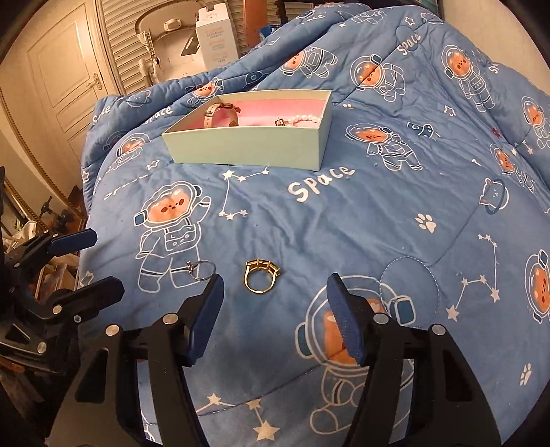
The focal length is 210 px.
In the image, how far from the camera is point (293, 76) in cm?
33.7

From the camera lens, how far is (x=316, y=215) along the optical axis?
0.558 feet

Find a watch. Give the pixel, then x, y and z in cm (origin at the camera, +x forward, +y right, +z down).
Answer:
[220, 113], at (24.9, -7.2, -14.4)

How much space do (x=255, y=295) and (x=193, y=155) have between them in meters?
0.19

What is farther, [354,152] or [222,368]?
[354,152]

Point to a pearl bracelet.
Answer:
[306,118]

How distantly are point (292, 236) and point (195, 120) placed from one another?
249 mm

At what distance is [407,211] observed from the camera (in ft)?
0.53

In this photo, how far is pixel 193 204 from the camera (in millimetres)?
195

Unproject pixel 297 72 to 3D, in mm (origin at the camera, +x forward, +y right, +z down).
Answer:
(328, 44, -284)

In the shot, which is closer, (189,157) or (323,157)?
(323,157)

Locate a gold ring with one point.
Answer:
[261, 279]

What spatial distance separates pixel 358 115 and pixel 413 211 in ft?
0.71

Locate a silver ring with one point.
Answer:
(201, 268)

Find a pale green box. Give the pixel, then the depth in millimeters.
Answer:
[247, 148], 212 millimeters

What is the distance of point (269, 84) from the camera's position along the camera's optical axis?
1.194 ft

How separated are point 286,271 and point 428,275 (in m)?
0.11

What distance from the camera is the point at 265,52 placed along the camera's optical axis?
33.5cm

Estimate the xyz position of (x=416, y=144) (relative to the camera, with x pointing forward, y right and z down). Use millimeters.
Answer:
(226, 193, -106)

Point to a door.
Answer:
[65, 79]

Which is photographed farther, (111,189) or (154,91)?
(154,91)

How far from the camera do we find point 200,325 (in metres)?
0.07

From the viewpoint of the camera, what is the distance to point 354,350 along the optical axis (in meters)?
0.07
